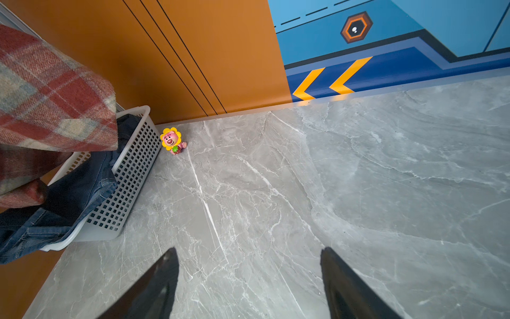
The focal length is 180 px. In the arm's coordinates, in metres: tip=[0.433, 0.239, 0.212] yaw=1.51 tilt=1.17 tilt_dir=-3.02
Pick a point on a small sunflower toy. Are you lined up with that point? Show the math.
Small sunflower toy: pixel (172, 141)
Where the gripper would land if lowered straight down: (306, 284)
Offset right in the picture ≈ -0.281 m
Offset up in the picture ≈ 0.300 m
Picture right, in the arm's axes = (cos(yaw), sin(yaw)) = (cos(1.51), sin(1.51)) = (0.061, 0.998)
Picture up, in the arm's axes = (-sin(yaw), cos(yaw)) = (-0.998, 0.061)
Move = offset right * picture right + offset up * picture up = -0.281 * (0.061, 0.998) + 0.300 * (-0.998, 0.061) = (-0.317, -0.262) m
Goal = tip + move = (0.433, 0.239) + (-0.317, -0.262) = (0.116, -0.023) m
Distance to move = sqrt((-0.317)^2 + (-0.262)^2) = 0.411 m
Lined up (within 0.02 m)? 0.411 >= 0.02, so no
